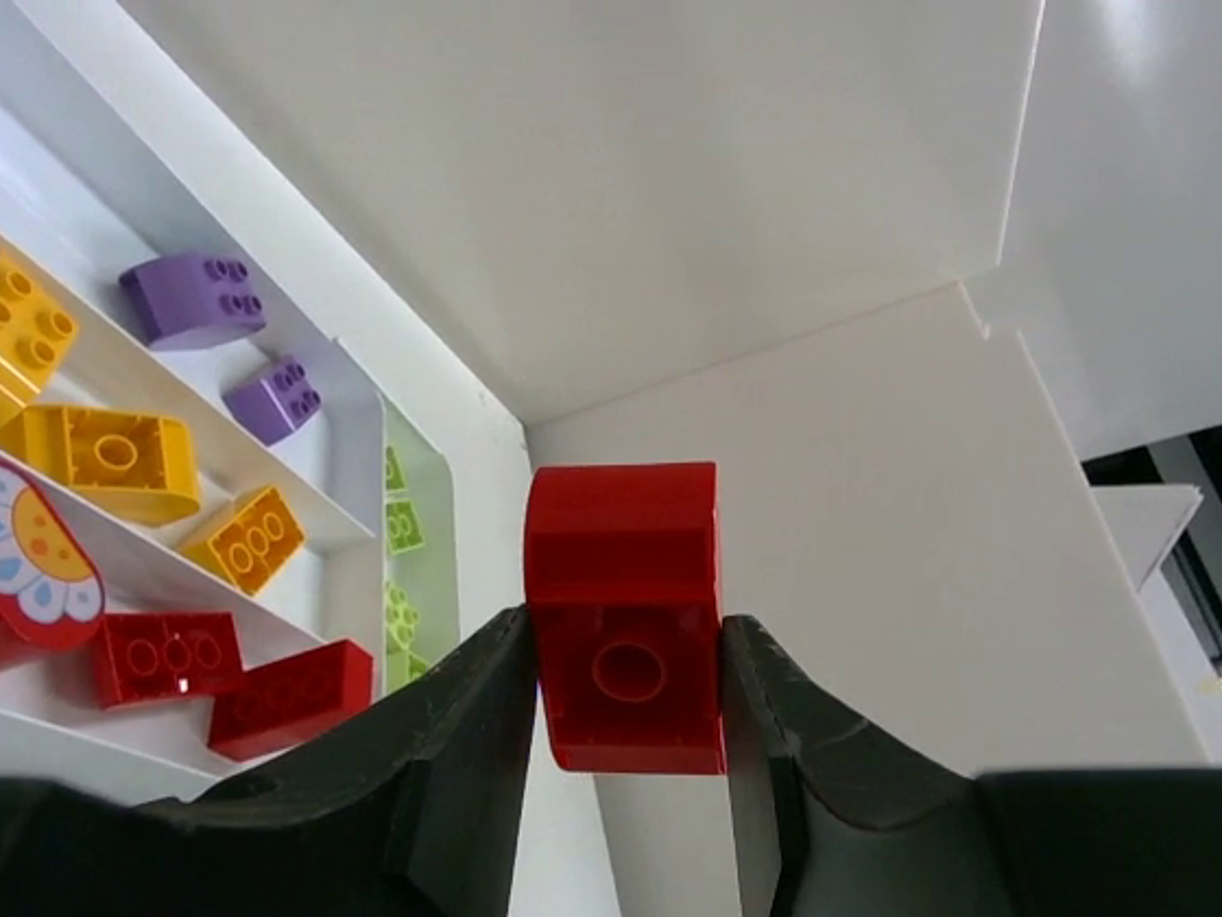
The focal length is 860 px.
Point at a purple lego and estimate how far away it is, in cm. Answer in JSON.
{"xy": [197, 300], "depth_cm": 36.6}
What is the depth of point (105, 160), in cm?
36.5
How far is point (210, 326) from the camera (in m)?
0.37
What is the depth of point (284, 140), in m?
0.56
